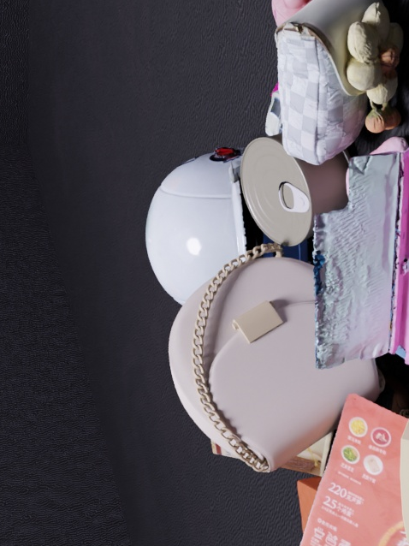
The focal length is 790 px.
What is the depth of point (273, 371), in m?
0.810
